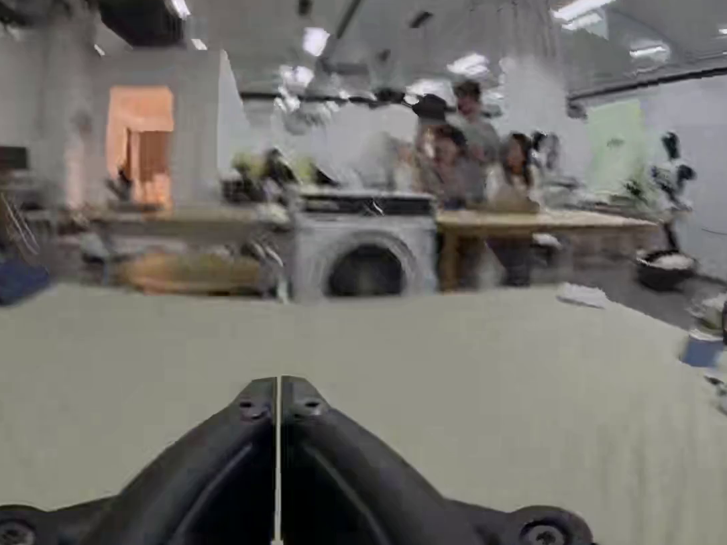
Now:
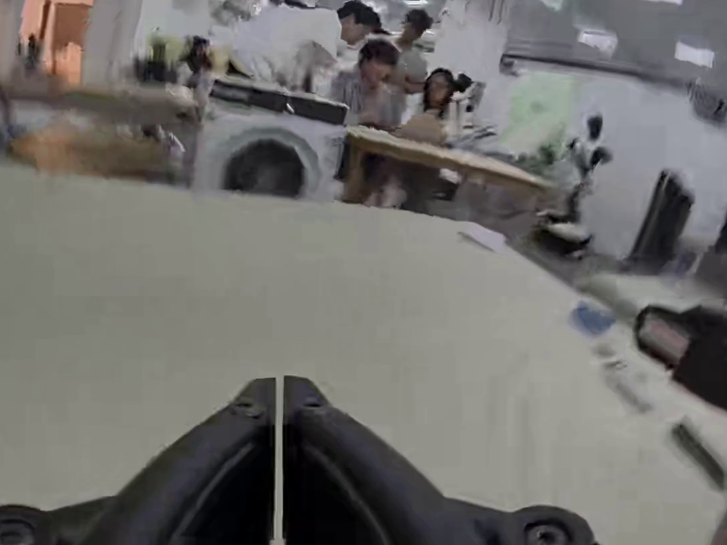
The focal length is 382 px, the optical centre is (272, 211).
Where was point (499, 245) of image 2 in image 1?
[600, 299]
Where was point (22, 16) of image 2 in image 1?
[108, 150]
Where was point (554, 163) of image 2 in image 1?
[643, 196]
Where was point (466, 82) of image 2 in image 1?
[539, 139]
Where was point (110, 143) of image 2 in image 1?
[210, 263]
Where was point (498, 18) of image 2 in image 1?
[553, 63]
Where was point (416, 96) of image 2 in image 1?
[495, 167]
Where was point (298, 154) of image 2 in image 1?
[393, 253]
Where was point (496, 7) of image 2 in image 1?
[547, 52]
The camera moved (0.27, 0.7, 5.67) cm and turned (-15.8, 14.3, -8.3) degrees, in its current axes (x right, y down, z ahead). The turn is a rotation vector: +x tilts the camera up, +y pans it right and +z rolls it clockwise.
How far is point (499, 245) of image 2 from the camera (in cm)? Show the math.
In image 1: (600, 299)
Lens distortion: too large to triangulate
Depth ≈ 108.5 cm
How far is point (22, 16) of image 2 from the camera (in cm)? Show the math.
In image 1: (108, 150)
Lens distortion: too large to triangulate
Depth ≈ 466.9 cm
